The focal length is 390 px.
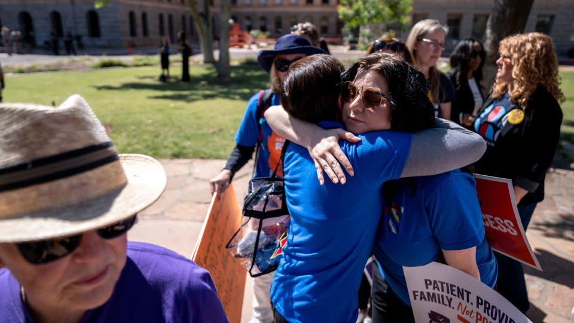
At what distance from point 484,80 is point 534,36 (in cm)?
303

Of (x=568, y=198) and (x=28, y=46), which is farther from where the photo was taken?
(x=28, y=46)

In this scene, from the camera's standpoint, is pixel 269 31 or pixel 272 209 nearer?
pixel 272 209

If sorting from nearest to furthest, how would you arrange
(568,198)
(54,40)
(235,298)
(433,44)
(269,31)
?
(235,298) → (433,44) → (568,198) → (54,40) → (269,31)

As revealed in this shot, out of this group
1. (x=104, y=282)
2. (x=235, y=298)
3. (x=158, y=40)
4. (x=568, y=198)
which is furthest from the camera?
(x=158, y=40)

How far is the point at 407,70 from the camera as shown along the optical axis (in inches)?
63.4

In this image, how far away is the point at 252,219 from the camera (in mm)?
2338

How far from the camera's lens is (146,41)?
146 ft

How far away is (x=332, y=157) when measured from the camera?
1482 millimetres

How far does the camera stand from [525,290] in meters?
2.66

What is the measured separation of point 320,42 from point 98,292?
16.4ft

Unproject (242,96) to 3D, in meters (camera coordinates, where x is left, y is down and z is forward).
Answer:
(1.46, -2.12, 12.91)

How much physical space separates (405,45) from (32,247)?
3.14 metres

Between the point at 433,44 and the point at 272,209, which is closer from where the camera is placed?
the point at 272,209

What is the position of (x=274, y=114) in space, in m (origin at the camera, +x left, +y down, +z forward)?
(0.06, -0.24, 2.03)

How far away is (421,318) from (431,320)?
0.05 metres

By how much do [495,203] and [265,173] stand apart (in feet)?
5.04

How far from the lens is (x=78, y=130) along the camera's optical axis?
3.15ft

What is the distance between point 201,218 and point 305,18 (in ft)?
194

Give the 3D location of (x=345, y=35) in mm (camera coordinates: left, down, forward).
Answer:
(-6726, -14374, 45062)

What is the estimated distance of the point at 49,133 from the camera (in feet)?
3.00

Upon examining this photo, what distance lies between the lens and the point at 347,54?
34.5 metres

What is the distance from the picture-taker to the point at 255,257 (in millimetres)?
2029
